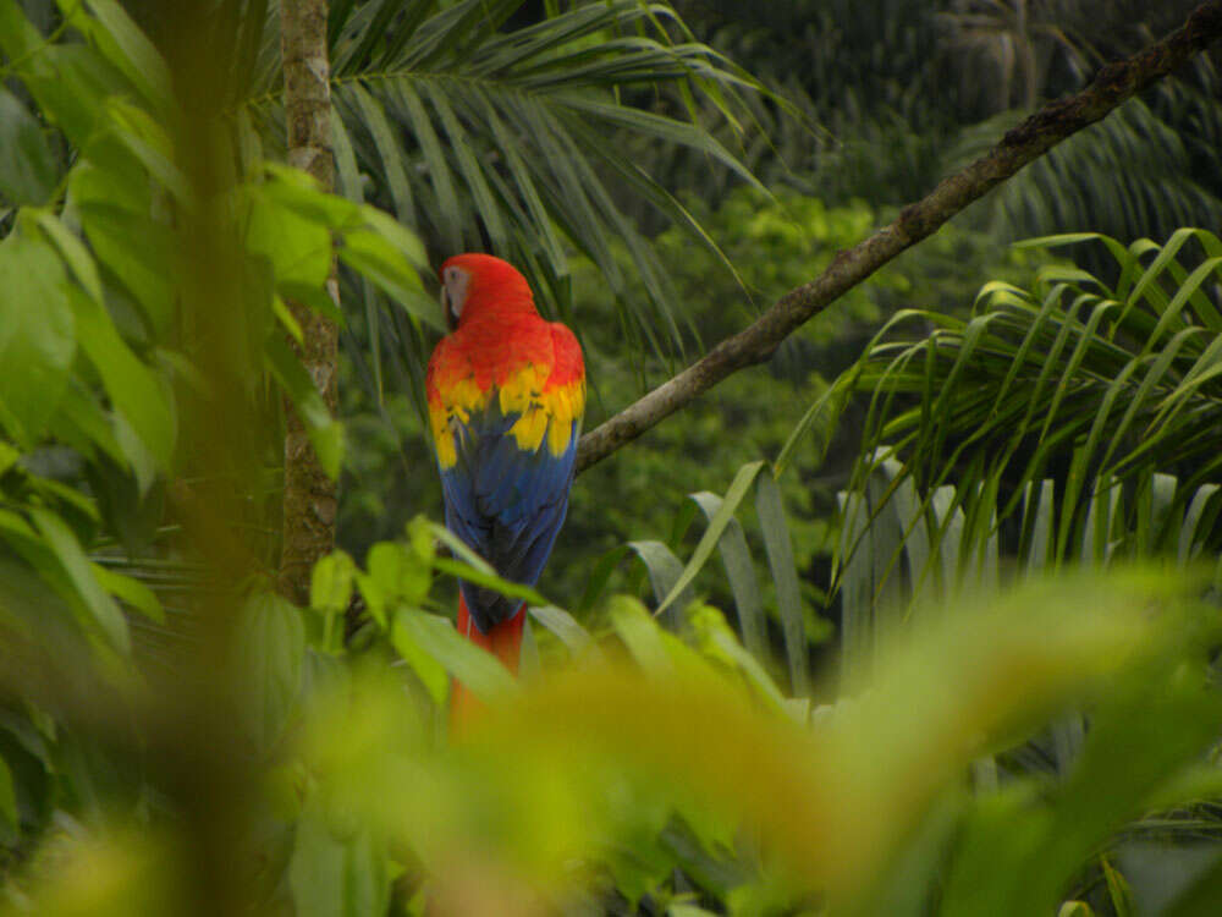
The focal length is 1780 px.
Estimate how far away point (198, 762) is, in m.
1.104
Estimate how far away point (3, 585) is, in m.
1.436
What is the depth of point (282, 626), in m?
1.339
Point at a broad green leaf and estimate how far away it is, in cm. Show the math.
Pixel: (785, 578)
Edges: (765, 476), (804, 696)
Size in the image = √((804 - 765)² + (696 - 476)²) = 223 px
Real size ≈ 26.0 cm
Distance = focal length · real size / size in the image = 1780 · 26.0 / 223 = 207.5 cm
